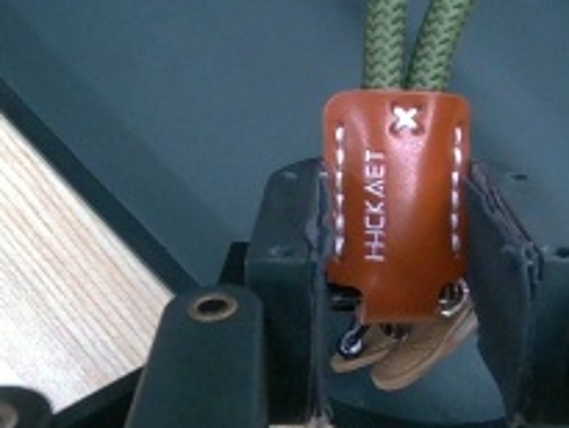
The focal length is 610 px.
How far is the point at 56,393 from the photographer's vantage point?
0.588ft

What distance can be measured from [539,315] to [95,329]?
5.47 inches

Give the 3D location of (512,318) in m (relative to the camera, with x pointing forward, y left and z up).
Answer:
(0.078, -0.030, -0.014)

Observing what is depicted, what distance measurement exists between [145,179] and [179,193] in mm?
11

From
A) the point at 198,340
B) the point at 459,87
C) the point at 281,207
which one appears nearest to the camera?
the point at 198,340

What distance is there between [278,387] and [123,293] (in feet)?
0.37

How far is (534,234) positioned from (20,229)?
157 millimetres

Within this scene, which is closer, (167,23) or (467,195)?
(467,195)

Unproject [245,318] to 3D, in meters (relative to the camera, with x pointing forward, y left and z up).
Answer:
(0.070, 0.004, -0.012)

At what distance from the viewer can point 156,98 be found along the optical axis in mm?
190

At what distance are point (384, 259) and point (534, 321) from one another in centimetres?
2.9

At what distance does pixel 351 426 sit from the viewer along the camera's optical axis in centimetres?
14.4

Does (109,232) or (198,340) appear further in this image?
(109,232)

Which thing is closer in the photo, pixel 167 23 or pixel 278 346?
pixel 278 346

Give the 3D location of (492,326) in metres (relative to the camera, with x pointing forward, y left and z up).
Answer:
(0.086, -0.030, -0.016)

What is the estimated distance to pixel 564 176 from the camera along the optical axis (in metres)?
0.17

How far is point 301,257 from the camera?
0.247ft

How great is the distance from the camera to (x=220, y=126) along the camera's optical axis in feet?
0.61

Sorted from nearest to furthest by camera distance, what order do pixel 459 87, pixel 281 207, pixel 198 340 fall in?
pixel 198 340, pixel 281 207, pixel 459 87

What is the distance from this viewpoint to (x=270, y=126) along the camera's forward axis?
18.4cm

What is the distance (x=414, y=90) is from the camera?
0.312ft

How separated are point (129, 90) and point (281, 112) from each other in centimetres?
4.8

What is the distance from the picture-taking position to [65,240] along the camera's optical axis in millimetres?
186
